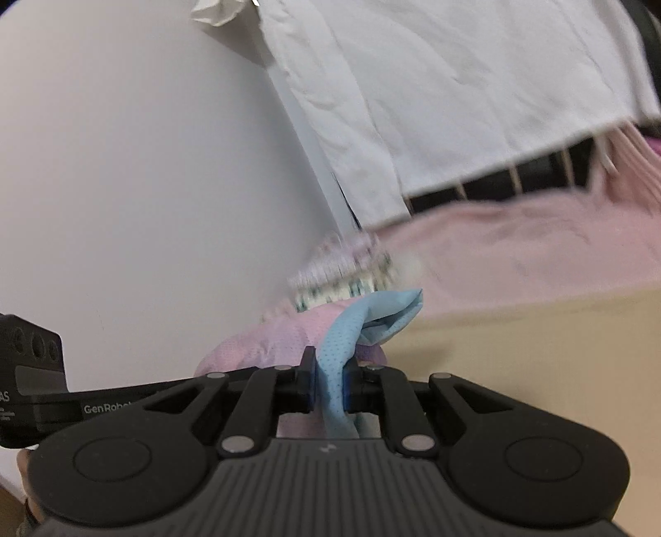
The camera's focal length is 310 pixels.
- more distant: the point at (158, 309) or the point at (221, 273): the point at (221, 273)
- distance between the point at (223, 195) and the point at (401, 113): 407 millimetres
- line length the point at (107, 359) to the point at (567, 169): 933 millimetres
- 3D dist the point at (158, 309) to the point at (221, 273): 156 millimetres
- the point at (107, 359) observed depth: 381 millimetres
